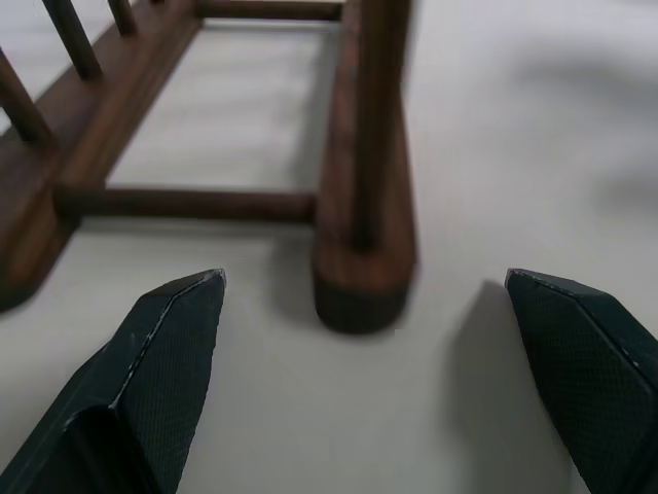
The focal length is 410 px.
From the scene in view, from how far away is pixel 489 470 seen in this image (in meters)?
0.085

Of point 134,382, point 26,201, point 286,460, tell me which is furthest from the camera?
point 26,201

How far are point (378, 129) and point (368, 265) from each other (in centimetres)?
3.5

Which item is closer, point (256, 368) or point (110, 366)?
point (110, 366)

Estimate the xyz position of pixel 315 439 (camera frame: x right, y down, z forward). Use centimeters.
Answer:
(-0.3, 4.2, 8.8)

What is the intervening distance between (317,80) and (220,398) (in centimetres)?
15.1

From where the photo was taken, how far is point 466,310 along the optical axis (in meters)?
0.110

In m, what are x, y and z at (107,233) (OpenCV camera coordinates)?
(-0.070, -0.005, 0.127)

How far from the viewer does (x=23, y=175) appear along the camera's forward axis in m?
0.122

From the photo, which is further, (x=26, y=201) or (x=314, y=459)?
(x=26, y=201)

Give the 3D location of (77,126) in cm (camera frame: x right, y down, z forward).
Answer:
(-8.6, -4.2, 13.7)

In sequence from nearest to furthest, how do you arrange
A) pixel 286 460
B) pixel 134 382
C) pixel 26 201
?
pixel 134 382 < pixel 286 460 < pixel 26 201

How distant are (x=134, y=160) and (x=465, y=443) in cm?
14.2

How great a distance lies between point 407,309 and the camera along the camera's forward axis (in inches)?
4.34

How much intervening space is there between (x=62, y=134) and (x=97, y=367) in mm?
108

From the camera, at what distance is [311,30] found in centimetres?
22.9

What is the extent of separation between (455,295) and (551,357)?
34 mm

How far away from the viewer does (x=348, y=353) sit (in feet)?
0.333

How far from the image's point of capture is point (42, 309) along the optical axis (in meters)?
0.110

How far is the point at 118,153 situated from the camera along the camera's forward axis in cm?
15.1

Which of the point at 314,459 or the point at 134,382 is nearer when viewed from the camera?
the point at 134,382

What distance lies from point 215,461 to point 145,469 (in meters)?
0.025

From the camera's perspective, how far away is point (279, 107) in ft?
0.572
